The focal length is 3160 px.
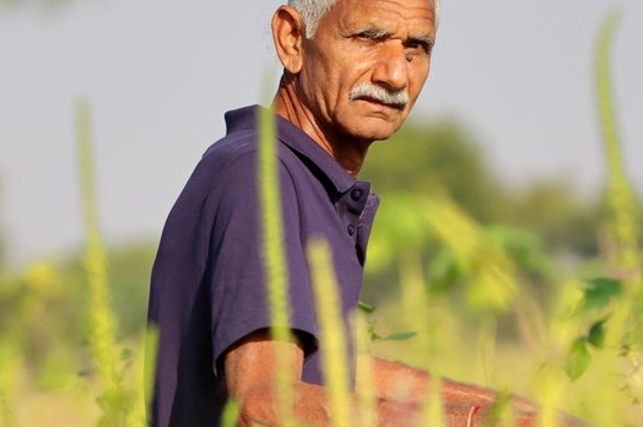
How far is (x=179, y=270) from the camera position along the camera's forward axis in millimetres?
5479

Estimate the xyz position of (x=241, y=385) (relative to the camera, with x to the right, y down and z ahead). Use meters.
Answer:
(-0.12, 0.26, 4.73)

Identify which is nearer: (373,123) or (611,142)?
(611,142)

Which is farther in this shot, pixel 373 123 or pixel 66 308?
pixel 66 308

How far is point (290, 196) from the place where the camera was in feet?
17.9

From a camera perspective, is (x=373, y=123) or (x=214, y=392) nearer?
(x=214, y=392)

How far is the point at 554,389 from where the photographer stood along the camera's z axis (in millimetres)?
2953

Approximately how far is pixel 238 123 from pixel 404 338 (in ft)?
2.29

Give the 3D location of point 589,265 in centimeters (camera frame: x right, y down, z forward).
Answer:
(70, 14, 822)

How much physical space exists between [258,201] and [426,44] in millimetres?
1856

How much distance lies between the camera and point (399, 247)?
15913 mm

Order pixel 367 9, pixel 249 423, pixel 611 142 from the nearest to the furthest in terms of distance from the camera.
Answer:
pixel 611 142
pixel 249 423
pixel 367 9

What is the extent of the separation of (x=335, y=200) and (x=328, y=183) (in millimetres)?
39

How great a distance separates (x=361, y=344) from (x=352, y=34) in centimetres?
133

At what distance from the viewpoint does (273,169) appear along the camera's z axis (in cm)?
316

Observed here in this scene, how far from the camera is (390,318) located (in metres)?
6.30

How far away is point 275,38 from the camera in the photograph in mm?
6932

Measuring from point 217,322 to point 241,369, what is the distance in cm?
12

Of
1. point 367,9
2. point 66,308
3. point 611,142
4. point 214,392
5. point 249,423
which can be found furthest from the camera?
point 66,308

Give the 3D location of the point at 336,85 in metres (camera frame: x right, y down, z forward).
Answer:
(0.03, -0.27, 6.59)

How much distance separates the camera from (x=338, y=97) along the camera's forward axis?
657cm

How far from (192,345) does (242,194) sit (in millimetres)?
373

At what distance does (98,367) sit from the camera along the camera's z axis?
11.5 feet
